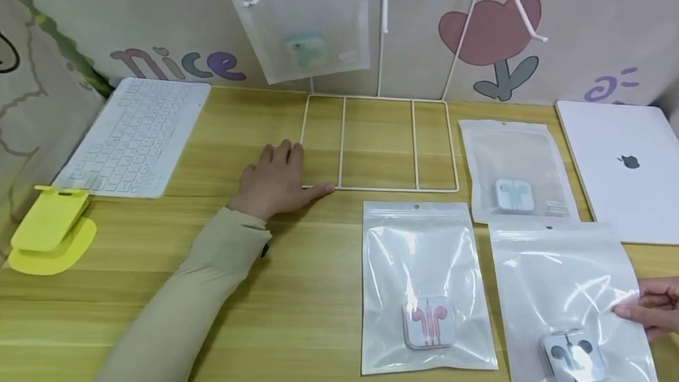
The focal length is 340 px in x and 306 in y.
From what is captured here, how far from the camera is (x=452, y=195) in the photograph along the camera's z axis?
511 mm

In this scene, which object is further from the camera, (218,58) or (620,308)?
(218,58)

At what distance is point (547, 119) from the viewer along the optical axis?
57.4 centimetres

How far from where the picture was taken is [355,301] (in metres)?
0.453

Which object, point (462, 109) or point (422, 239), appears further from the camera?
point (462, 109)

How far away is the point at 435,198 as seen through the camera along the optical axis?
0.511 meters

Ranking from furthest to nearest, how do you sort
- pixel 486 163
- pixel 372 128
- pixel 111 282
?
pixel 372 128
pixel 486 163
pixel 111 282

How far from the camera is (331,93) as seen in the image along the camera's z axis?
0.603 metres

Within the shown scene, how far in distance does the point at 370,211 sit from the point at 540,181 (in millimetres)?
279

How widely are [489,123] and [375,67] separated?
230mm

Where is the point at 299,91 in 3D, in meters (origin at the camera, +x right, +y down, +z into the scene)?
(-0.071, -0.200, 0.612)

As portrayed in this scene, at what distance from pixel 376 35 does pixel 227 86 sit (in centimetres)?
28.2

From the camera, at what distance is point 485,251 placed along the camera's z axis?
46.1 centimetres

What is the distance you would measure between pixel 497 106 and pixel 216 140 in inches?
19.50

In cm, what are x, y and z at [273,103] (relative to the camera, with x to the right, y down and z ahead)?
(-11.3, -17.0, 60.2)

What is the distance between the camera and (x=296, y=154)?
0.509 meters

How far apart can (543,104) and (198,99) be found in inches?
24.65

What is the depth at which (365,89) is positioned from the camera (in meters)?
0.591

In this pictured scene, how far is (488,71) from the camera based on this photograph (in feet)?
1.745

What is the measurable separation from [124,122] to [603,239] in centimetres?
72.7

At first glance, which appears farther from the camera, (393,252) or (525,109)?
(525,109)

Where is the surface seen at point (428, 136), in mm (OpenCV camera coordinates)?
(154, -105, 564)

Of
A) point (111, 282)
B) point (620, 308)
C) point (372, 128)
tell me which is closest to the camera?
point (620, 308)
